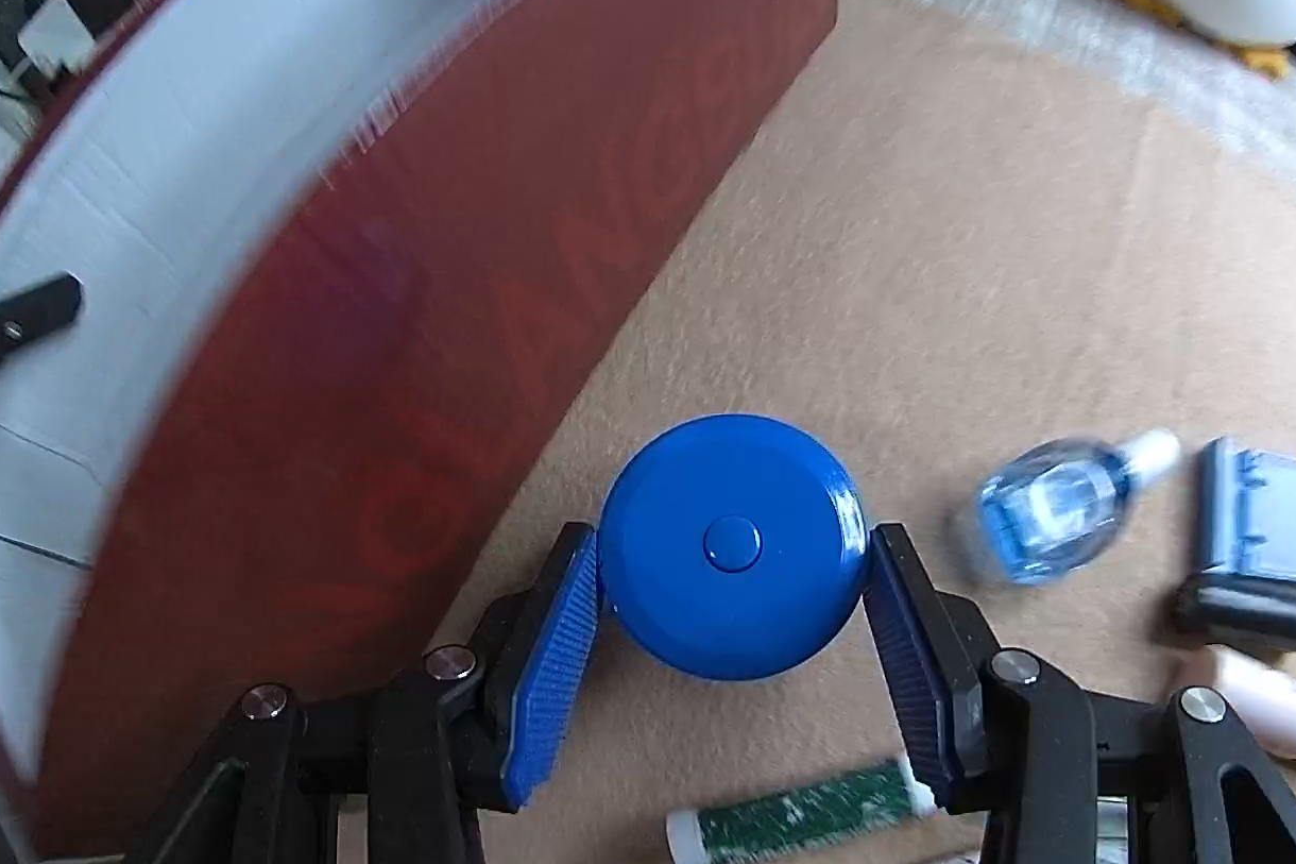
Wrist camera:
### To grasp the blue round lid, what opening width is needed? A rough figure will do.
Approximately 5 centimeters.

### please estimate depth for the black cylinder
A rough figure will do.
Approximately 12 centimeters.

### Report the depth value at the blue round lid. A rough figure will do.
Approximately 11 centimeters.

